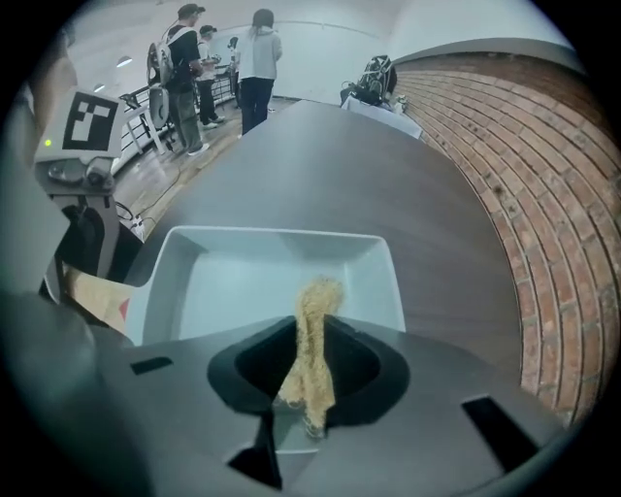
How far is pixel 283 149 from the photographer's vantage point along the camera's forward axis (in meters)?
0.244

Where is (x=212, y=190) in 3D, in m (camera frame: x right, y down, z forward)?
(-0.135, -0.076, 0.176)

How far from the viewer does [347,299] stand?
0.442 ft

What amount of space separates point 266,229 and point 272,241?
0.013 meters

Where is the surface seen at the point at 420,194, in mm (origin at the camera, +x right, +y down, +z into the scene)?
(227, -102, 247)

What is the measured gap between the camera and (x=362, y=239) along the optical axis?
4.96 inches

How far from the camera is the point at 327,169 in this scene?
0.230 meters

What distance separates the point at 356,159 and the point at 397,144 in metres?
0.268

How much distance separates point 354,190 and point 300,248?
5.56 inches

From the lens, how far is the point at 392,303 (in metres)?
0.104

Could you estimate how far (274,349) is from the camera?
0.071 metres

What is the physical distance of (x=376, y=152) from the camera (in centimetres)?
30.0

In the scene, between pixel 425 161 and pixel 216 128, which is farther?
pixel 216 128

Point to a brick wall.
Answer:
(524, 146)

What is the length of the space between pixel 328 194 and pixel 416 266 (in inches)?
6.04

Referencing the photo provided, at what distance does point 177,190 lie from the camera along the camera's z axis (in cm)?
109.9

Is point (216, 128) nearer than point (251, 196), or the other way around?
point (251, 196)

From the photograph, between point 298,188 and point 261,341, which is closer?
point 261,341
